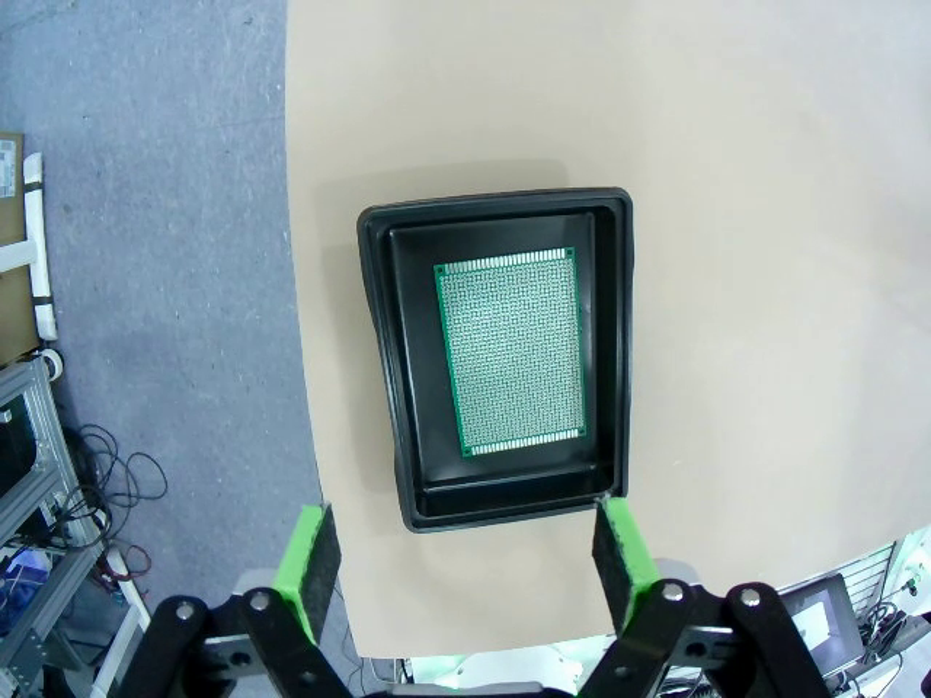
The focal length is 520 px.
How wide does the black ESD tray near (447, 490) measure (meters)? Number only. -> 0.131
